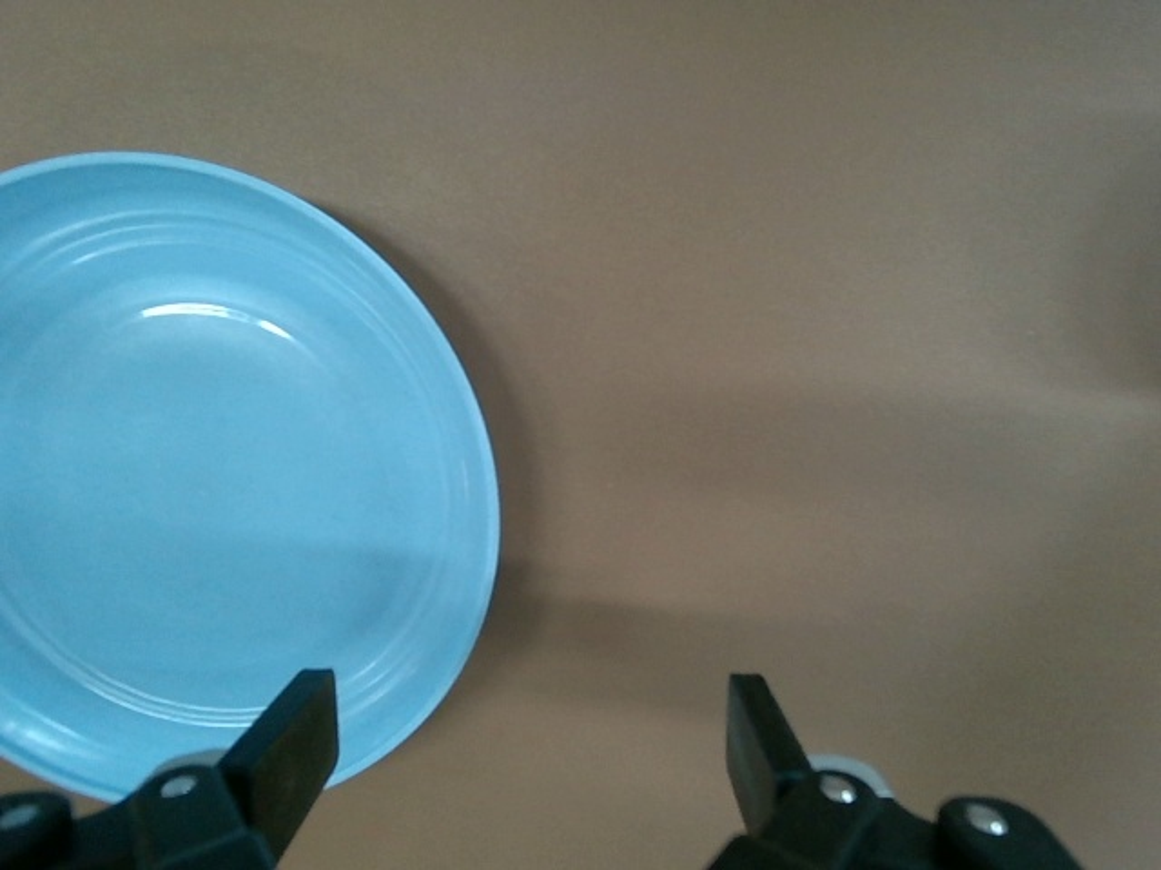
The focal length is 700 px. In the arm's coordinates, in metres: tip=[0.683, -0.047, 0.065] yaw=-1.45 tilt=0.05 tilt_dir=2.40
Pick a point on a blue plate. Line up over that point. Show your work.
Blue plate: at (247, 472)
Going straight down, the gripper lands at: (557, 589)
Offset right in the image: about -0.097 m
Offset up in the image: about 0.041 m
Image right, in the arm's axes = (cos(yaw), sin(yaw)) = (cos(-1.45), sin(-1.45)) = (0.121, -0.993)
Image up, in the arm's axes = (-sin(yaw), cos(yaw)) = (0.993, 0.121)
Move = offset right * image right + offset up * image up = -0.097 * (0.121, -0.993) + 0.041 * (0.993, 0.121) = (0.029, 0.101) m
New position = tip + move = (0.683, -0.047) + (0.029, 0.101) = (0.712, 0.054) m
Length of the move = sqrt(0.029^2 + 0.101^2) = 0.105 m
Lined up before moving (within 0.02 m)? 0.105 >= 0.02, so no
